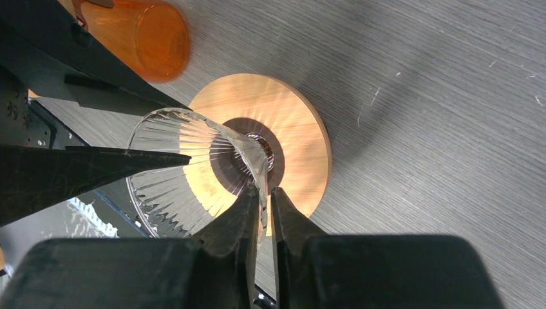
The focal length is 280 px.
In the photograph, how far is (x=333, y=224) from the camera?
289 mm

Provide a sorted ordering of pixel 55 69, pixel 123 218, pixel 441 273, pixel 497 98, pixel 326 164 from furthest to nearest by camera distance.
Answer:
pixel 123 218 > pixel 497 98 > pixel 326 164 > pixel 55 69 > pixel 441 273

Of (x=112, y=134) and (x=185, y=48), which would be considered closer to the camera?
(x=185, y=48)

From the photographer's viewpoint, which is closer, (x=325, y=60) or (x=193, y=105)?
(x=193, y=105)

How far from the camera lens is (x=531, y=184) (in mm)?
211

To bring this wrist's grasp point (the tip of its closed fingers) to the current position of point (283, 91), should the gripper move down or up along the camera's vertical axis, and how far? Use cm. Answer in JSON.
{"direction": "up", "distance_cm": 6.0}

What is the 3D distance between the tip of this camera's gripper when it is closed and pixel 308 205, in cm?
5.1

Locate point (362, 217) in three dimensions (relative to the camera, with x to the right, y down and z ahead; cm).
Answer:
(9.1, 5.8, 27.4)

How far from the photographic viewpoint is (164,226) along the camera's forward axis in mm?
180

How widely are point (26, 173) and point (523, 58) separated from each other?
0.939 ft

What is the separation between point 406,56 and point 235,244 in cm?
22.1

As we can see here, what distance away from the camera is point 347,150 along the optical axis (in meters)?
0.264

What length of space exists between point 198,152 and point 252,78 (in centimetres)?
6.2

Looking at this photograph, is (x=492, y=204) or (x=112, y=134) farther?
(x=112, y=134)

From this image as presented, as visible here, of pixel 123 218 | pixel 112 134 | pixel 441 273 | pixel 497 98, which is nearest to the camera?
pixel 441 273

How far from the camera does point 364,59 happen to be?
238 millimetres

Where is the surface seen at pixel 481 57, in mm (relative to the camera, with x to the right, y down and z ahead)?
(158, -75, 205)

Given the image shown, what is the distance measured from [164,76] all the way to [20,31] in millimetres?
237

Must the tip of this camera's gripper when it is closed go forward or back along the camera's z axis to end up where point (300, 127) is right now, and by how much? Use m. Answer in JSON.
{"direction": "forward", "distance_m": 0.027}

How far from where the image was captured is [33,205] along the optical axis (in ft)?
0.271

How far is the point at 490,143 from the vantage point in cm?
21.6

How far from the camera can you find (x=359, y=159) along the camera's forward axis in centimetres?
26.1

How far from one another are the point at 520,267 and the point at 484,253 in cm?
2.6

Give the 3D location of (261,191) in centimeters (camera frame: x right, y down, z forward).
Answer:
(-0.4, 1.6, 13.7)

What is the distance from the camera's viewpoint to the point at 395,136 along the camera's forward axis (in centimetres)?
24.3

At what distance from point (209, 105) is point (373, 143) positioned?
14.9 centimetres

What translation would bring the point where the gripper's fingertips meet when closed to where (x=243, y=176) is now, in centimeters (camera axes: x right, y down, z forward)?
(-1.6, -0.5, 5.3)
